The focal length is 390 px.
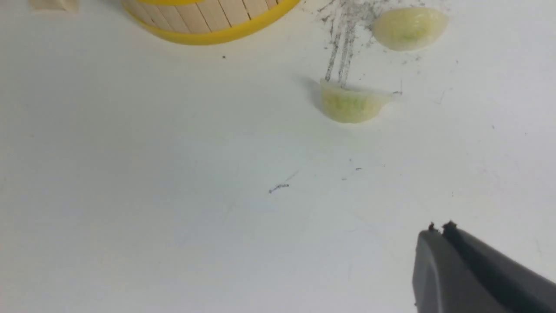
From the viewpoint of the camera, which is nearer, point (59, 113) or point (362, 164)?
point (362, 164)

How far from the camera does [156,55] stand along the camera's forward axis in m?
0.384

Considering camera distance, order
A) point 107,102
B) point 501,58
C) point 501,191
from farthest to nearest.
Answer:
point 107,102 → point 501,58 → point 501,191

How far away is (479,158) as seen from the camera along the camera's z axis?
0.286 meters

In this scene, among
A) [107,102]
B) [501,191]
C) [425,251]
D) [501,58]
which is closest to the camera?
[425,251]

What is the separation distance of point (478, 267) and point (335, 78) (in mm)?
262

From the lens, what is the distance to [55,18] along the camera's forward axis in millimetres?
433

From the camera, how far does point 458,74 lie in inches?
12.27

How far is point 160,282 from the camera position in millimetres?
305

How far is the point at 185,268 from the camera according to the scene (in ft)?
0.997

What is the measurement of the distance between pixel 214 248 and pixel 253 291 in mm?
45

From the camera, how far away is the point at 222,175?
0.325 m

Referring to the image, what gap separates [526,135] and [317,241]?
16.8 centimetres

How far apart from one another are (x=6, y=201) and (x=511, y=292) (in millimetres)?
413

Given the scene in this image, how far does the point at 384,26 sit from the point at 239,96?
136 millimetres

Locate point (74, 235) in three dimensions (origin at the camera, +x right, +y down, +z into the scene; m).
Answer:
(-0.180, 0.061, 0.335)

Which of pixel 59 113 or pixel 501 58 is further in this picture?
pixel 59 113

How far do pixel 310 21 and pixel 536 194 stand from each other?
22.9 cm

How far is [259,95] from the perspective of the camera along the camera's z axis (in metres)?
0.344

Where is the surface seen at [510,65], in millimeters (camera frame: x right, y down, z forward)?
(173, -76, 305)

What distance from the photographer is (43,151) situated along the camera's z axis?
373 millimetres

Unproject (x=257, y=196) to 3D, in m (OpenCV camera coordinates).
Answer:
(-0.023, 0.026, 0.312)
